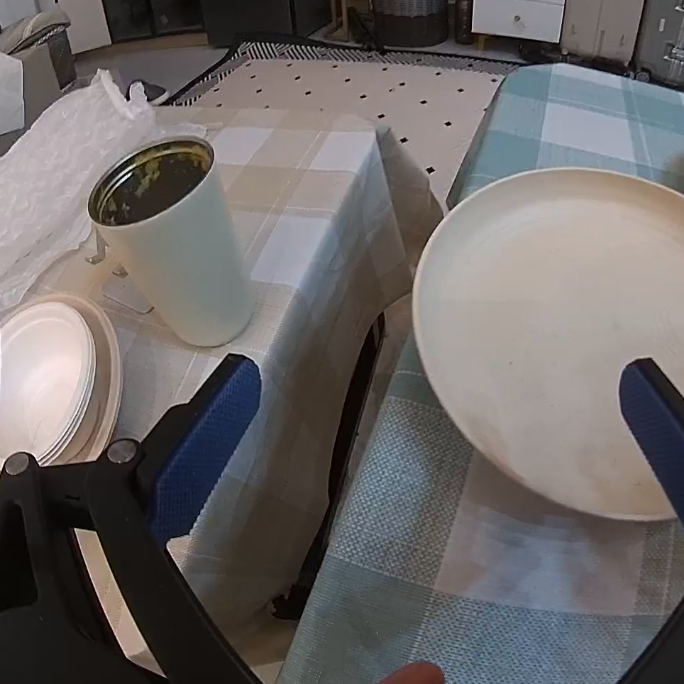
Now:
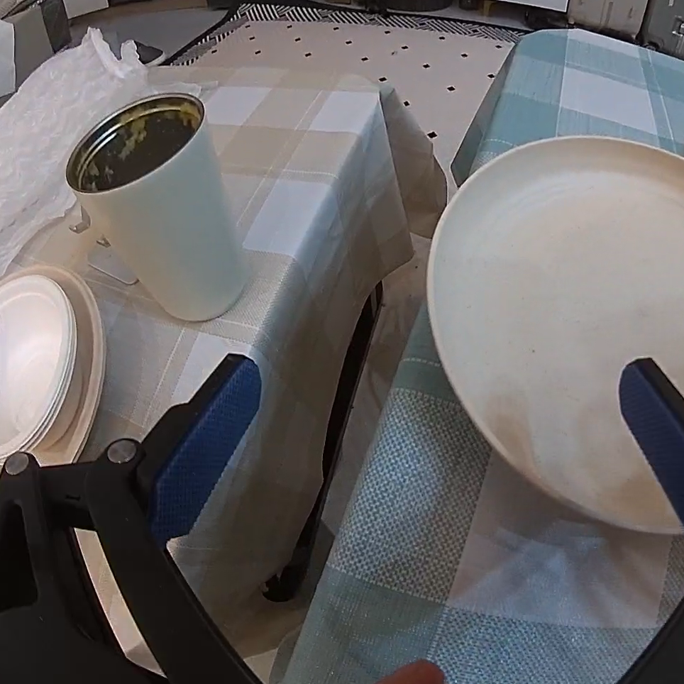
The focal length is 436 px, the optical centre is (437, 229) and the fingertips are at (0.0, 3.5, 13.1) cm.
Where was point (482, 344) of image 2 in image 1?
[465, 357]
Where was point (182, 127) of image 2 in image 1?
[193, 168]
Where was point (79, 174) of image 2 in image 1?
[99, 209]
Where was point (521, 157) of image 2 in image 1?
[502, 188]
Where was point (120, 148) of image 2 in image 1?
[136, 186]
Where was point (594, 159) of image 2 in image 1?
[572, 188]
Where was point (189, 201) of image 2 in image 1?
[200, 236]
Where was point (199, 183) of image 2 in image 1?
[209, 219]
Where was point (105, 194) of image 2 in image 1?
[123, 228]
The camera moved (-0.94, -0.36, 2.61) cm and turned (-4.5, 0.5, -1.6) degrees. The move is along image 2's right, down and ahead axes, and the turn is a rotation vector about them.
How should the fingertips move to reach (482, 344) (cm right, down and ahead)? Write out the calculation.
Match in image 1: (465, 357)
Lens distortion: small
Corrected for the turn = (465, 357) rotated by (4.5, -0.5, 1.6) degrees = (458, 321)
Disparity in x = 458 − 482 = -24 px
Pixels from centre = 458 − 437 = 21 px
Depth = (focal length × move right − pixels from centre × move ahead) / disparity = (436 × (-0.94) − 21 × 2.61) / (-24) = (-409.84 − 54.81) / (-24) = -464.65 / (-24) = 19.4 cm
Right of the camera ≈ 2.1 cm
Down from the camera ≈ 5.3 cm
From the fingertips = (right, down, depth) − fingertips = (2.1, 5.3, 19.4) − (0.0, 3.5, 13.1) = (2.1, 1.8, 6.3) cm
Between the fingers? no
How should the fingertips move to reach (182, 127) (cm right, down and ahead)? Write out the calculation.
Match in image 1: (193, 168)
Lens distortion: too large to triangulate
Depth by eye ≈ 24.3 cm
Right of the camera ≈ -16.6 cm
Down from the camera ≈ -6.6 cm
From the fingertips = (right, down, depth) − fingertips = (-16.6, -6.6, 24.3) − (0.0, 3.5, 13.1) = (-16.6, -10.1, 11.2) cm
Between the fingers? no
